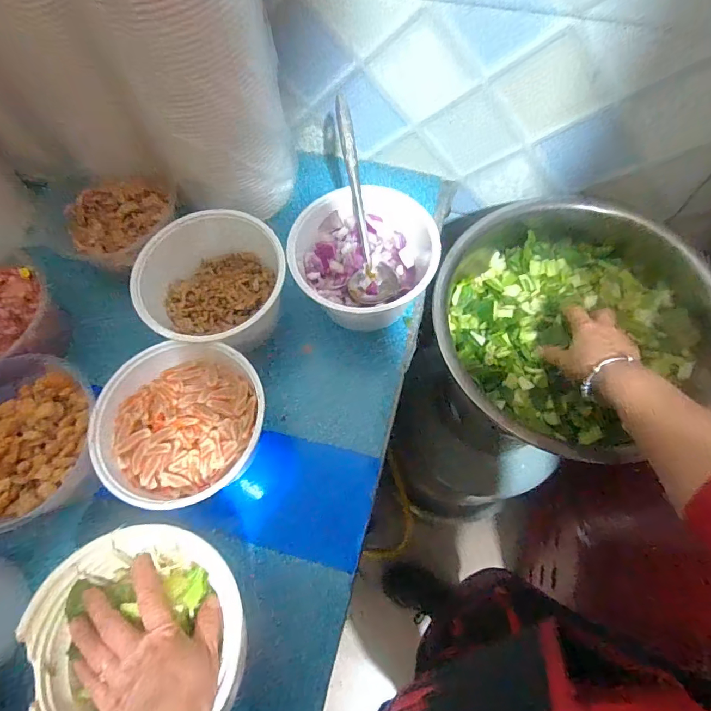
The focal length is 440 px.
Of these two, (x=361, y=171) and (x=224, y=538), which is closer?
(x=224, y=538)

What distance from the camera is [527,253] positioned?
62.1 centimetres

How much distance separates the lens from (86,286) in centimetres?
54.2

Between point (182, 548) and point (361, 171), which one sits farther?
point (361, 171)

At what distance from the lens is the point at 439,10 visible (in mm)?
465

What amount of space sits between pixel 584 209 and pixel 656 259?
0.369ft

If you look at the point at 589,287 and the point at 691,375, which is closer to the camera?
the point at 691,375

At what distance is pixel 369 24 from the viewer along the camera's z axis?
49.9 centimetres

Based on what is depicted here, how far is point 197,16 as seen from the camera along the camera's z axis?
405mm

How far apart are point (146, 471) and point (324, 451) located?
0.18m

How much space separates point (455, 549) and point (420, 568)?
107mm

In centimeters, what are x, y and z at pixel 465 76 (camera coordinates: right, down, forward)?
(13.1, -33.2, 52.2)

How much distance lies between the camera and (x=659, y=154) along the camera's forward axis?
1.743 feet

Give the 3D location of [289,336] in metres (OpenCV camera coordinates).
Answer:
(-0.084, -0.024, 0.560)

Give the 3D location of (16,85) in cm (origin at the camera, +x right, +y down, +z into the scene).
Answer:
(-40.1, -31.9, 51.9)

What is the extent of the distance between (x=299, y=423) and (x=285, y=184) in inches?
13.53

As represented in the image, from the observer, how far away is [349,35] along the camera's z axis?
518 millimetres

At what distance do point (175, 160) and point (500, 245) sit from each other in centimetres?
45.6

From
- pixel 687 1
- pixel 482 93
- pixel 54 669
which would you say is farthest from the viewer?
pixel 482 93

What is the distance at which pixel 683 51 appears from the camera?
1.432ft

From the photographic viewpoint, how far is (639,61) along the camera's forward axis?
1.510ft

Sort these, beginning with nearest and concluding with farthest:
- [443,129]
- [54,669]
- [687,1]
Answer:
1. [54,669]
2. [687,1]
3. [443,129]

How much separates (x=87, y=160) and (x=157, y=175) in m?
0.11
